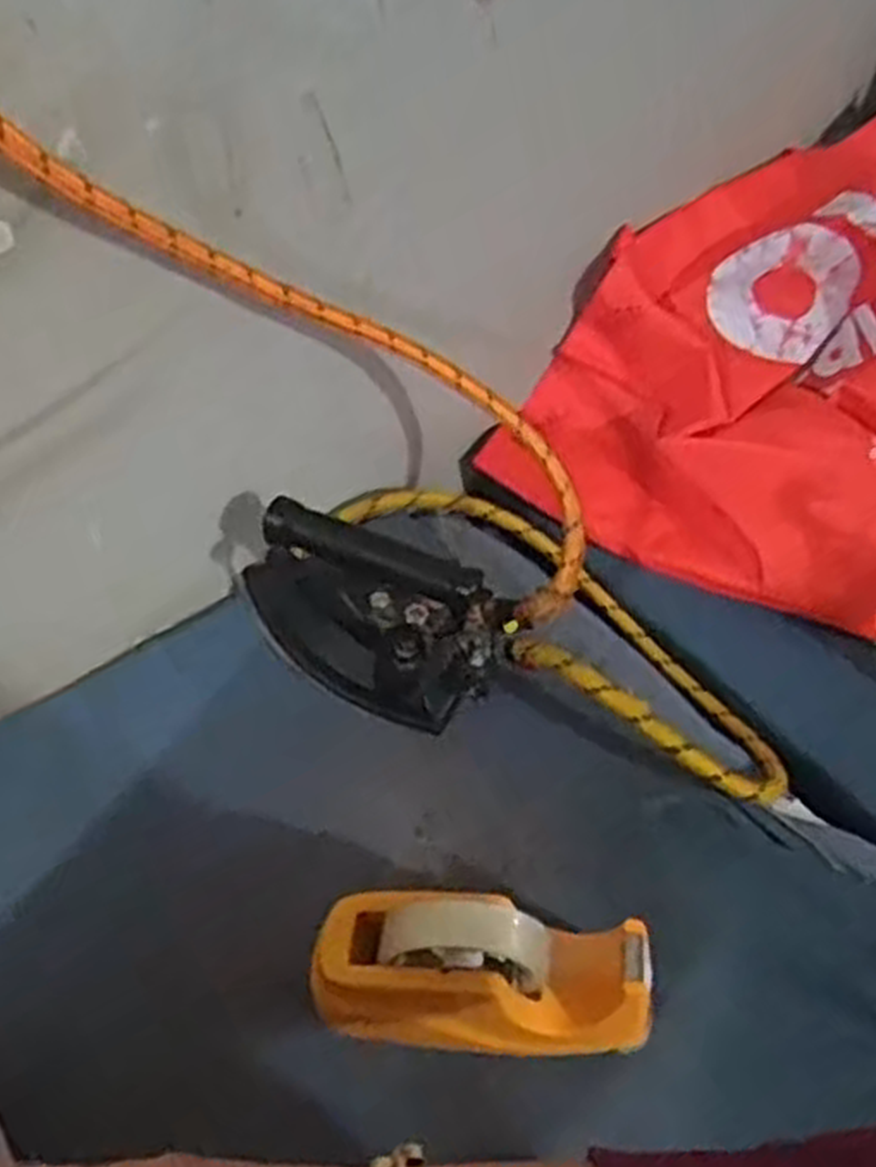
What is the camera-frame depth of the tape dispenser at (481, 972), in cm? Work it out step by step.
Edge pixels: (310, 957), (653, 989)
Actual size across the view ≈ 20.2 cm
Size in pixels = √((653 - 310)² + (989 - 957)²) = 344 px
Focal length ≈ 1090 px
Distance = focal length × actual size / size in pixels = 1090 × 20.2 / 344 = 64.0 cm
